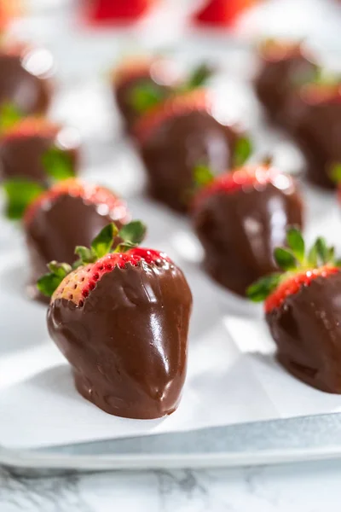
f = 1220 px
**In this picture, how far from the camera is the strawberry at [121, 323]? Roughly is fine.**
30 cm.

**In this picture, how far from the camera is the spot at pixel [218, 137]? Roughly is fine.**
42 cm.

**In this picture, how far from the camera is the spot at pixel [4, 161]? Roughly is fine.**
43 cm.

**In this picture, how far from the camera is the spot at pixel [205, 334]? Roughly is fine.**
34 cm.

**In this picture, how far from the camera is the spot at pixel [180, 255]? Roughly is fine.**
39 cm.

